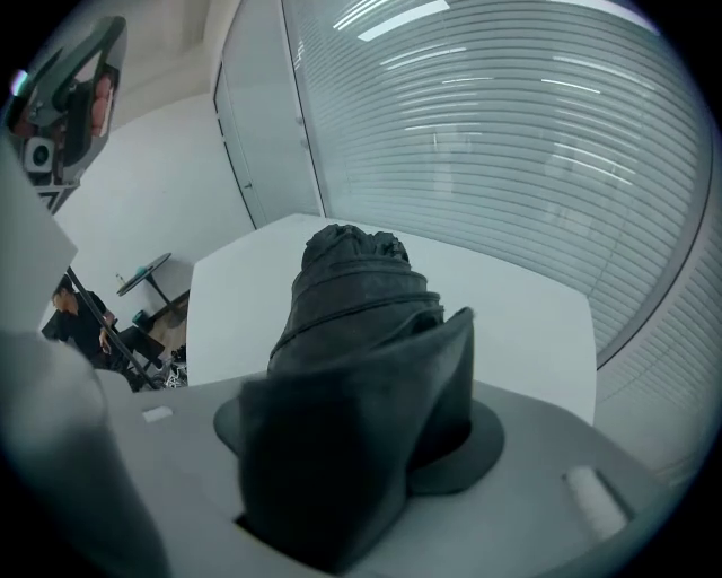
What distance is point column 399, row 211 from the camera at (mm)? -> 453 mm
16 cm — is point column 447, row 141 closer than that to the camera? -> No
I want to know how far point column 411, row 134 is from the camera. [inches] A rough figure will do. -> 12 in
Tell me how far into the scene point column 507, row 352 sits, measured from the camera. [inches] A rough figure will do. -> 7 in
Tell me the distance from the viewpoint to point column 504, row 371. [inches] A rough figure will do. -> 6 in
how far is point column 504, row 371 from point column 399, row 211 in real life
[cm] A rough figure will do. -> 44 cm
